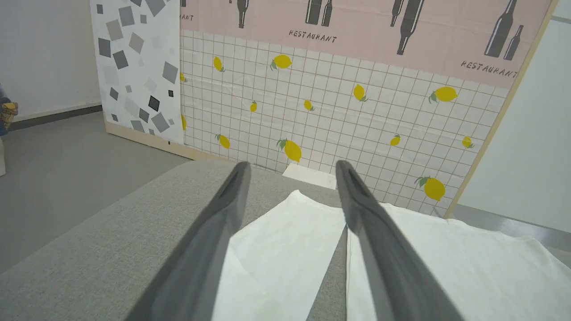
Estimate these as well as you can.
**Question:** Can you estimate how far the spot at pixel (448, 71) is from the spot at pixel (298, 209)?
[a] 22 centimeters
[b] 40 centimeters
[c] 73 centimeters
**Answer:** c

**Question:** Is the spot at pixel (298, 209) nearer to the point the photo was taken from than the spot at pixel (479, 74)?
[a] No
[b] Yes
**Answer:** b

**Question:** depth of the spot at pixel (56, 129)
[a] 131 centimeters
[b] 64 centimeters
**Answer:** a

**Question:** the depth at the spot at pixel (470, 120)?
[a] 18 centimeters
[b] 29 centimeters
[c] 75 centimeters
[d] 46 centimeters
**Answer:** c

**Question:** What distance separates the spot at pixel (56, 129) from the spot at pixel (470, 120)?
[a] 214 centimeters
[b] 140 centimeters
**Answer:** a

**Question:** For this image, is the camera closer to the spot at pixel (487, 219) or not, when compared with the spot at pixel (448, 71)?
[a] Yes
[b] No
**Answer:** b

